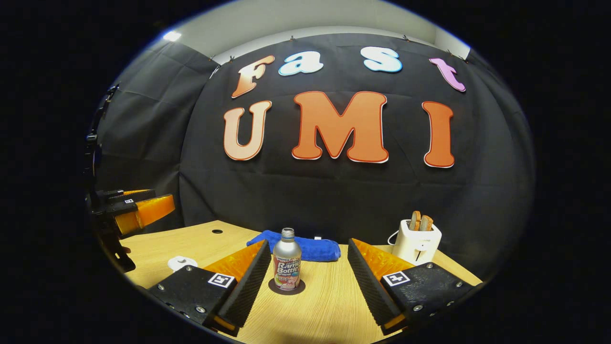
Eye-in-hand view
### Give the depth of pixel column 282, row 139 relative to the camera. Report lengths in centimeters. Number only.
61

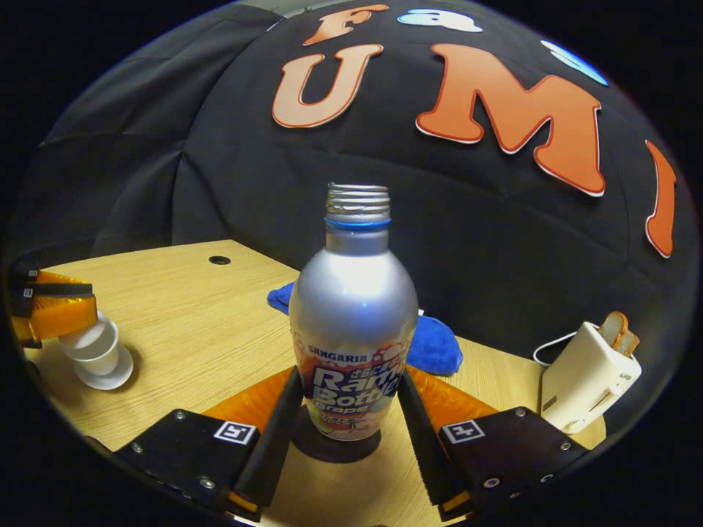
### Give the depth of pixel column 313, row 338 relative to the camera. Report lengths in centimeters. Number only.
9

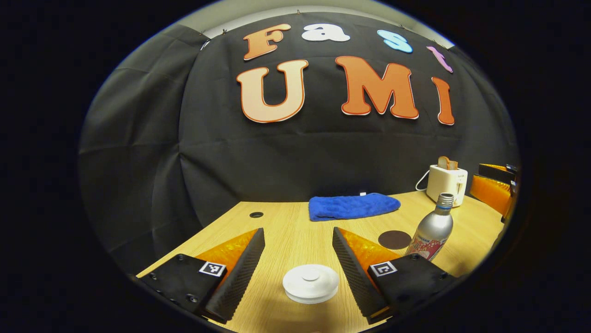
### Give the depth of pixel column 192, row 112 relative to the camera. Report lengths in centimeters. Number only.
55

